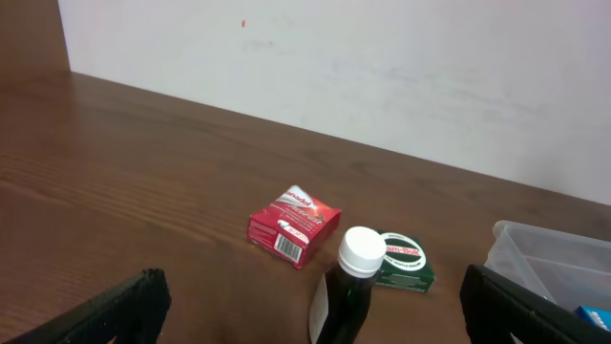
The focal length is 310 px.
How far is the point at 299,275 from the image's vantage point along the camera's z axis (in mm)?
315

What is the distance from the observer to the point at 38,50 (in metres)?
0.563

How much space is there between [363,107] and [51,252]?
496mm

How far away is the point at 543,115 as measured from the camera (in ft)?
1.788

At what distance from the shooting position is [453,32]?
50.1 centimetres

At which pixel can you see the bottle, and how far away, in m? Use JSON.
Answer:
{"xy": [348, 288], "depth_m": 0.210}

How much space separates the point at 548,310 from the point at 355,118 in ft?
1.808

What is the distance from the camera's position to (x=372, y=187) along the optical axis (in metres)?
0.490

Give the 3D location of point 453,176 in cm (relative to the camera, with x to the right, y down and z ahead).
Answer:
(27.5, 0.7, 58.4)

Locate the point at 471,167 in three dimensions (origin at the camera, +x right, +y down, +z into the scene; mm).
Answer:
(324, -10, 614)

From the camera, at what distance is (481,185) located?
0.577 metres

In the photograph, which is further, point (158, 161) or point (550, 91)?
point (550, 91)

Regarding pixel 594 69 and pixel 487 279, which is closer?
pixel 487 279

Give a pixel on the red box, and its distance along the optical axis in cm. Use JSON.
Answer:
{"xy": [294, 222], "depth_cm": 32.3}

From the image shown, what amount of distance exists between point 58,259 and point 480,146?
2.129 ft

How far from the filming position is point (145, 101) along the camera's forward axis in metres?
0.585

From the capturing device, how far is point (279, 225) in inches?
12.47

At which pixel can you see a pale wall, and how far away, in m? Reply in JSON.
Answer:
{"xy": [382, 67], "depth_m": 0.545}

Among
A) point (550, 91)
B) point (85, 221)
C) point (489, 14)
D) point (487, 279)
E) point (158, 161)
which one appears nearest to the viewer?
point (487, 279)

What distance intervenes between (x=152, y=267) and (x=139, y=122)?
1.026 feet
